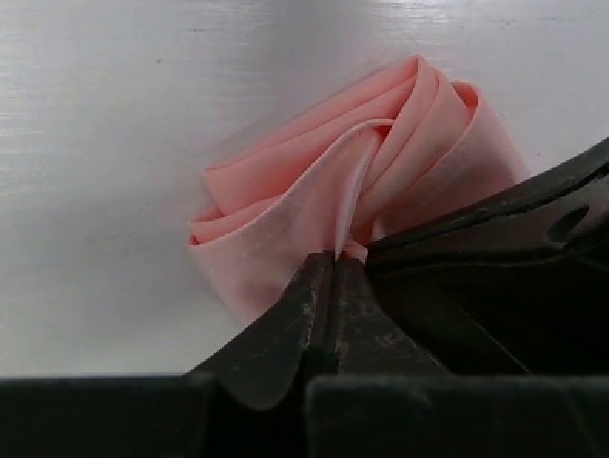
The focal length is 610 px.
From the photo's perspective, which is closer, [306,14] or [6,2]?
[6,2]

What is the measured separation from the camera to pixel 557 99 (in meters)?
0.183

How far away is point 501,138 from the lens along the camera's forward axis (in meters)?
0.164

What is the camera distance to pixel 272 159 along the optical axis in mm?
152

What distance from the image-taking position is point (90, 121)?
0.141m

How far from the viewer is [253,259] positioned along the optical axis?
0.495 ft

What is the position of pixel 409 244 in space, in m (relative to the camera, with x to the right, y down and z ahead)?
(0.024, 0.004, 0.139)

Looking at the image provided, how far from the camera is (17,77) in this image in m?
0.134

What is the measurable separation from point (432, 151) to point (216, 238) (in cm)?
5.9

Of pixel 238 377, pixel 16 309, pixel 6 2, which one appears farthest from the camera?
pixel 16 309

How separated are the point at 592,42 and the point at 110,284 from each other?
15.9 centimetres

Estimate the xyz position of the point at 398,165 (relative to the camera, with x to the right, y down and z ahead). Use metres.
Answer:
(0.024, -0.016, 0.152)

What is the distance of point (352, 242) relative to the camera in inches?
5.95

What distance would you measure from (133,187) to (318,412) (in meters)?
0.124

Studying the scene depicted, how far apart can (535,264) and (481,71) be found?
0.294ft

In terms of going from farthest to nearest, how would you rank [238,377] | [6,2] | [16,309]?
[16,309] → [6,2] → [238,377]

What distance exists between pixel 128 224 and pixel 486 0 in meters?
0.114

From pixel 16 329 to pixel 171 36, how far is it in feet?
0.259

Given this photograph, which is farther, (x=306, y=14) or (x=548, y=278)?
(x=306, y=14)

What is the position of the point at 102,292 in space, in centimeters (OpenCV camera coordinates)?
(-5.0, 1.5, 15.5)

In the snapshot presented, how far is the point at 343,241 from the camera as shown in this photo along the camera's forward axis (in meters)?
0.148

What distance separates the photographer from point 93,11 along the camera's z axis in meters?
0.134

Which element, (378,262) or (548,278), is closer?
(548,278)
